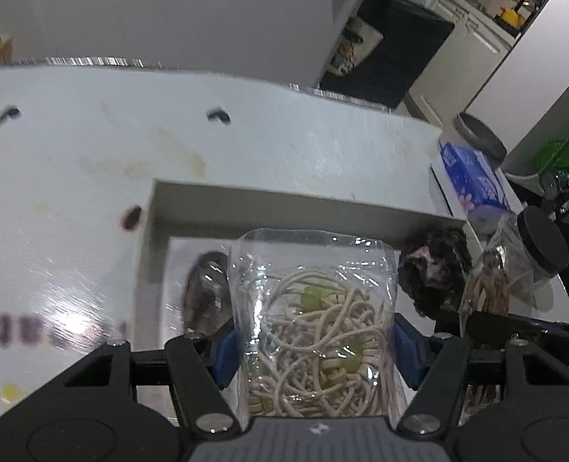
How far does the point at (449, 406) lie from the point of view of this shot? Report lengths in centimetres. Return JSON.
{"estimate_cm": 6.2}
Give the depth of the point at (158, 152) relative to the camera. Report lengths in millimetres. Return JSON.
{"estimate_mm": 331}
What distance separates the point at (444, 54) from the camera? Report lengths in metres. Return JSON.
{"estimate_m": 1.926}
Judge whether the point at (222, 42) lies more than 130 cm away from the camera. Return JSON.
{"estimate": false}
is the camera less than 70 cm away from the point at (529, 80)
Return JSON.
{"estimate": false}
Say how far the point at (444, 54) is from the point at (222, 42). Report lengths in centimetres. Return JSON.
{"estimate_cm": 166.6}
